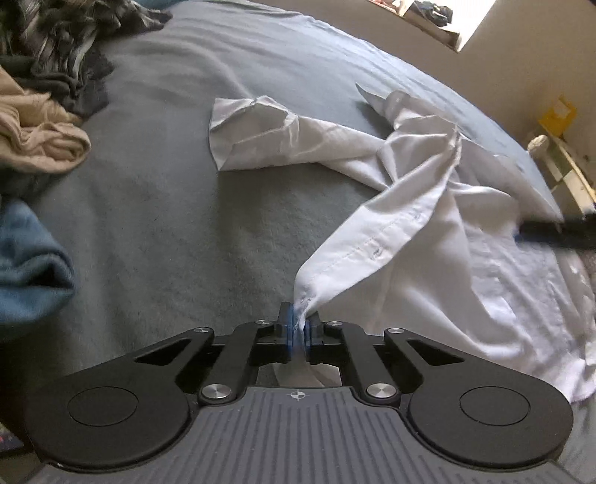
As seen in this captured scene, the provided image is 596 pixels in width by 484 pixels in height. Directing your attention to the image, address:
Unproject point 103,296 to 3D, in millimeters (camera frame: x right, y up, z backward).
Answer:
(-115, -31, -132)

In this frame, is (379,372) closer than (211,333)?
Yes

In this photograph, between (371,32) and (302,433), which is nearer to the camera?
(302,433)

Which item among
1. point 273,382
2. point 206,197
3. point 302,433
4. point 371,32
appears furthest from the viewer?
point 371,32

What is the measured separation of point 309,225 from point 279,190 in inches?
1.51

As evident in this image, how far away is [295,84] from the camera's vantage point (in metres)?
0.34

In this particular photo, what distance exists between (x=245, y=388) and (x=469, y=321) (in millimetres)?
213

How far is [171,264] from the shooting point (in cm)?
15.9

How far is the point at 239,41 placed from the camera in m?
0.38

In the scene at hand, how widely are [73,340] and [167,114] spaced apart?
21.6 cm

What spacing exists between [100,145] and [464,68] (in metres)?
1.74

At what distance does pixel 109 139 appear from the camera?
192mm

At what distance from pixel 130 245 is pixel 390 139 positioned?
265 mm

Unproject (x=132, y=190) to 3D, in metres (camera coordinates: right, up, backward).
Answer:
(-0.123, 0.040, -0.175)

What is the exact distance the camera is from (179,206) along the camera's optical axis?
0.18 metres

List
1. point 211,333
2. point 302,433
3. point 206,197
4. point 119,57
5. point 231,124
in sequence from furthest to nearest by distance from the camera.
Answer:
point 119,57 → point 231,124 → point 206,197 → point 211,333 → point 302,433

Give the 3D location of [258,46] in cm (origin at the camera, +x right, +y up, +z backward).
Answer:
(-7.1, 34.4, -38.7)

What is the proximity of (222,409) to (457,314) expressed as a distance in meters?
0.20

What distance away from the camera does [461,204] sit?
0.29 m

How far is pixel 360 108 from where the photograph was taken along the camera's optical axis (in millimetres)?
362

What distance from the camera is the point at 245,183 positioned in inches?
8.37

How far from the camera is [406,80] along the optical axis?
0.57 metres

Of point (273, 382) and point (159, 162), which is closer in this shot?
point (273, 382)
